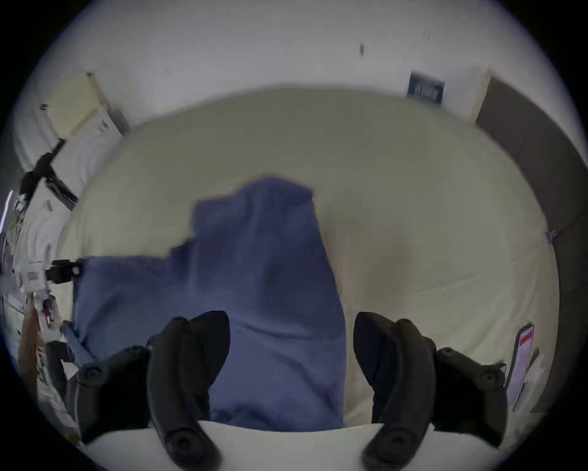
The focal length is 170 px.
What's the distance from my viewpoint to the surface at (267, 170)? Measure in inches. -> I'd estimate 10.0 in.
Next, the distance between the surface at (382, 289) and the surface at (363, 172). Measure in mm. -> About 165 mm, straight-line.
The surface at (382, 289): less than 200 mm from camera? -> Yes.
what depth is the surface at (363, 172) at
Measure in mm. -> Somewhere near 232 mm.
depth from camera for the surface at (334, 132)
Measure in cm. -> 29.0 cm, roughly.
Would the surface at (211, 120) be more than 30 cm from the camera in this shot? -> Yes.
